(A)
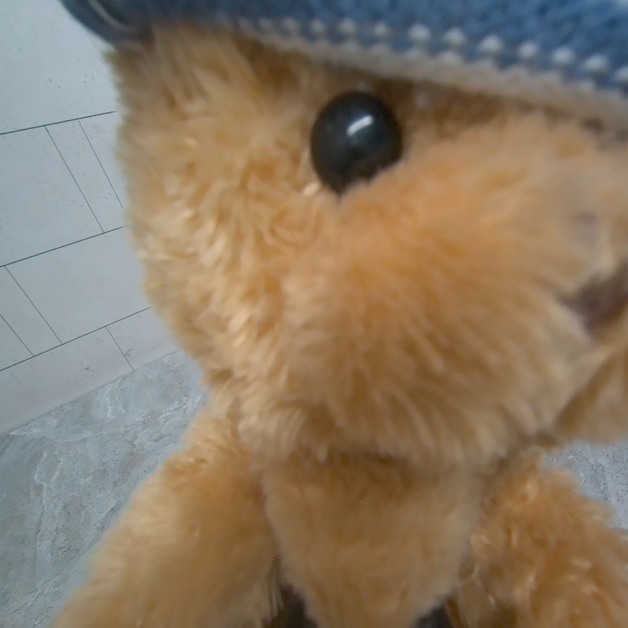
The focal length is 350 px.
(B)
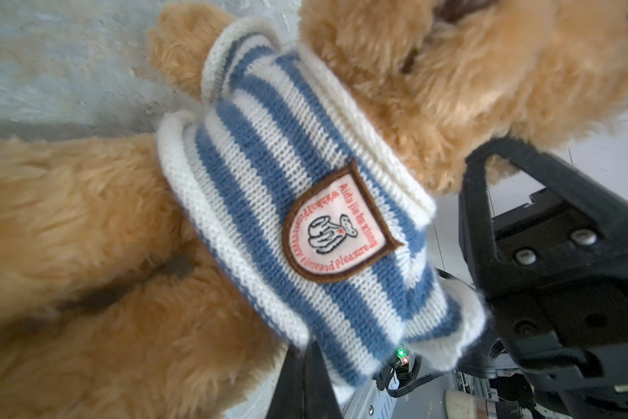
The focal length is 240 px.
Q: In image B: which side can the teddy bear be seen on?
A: left
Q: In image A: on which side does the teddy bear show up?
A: right
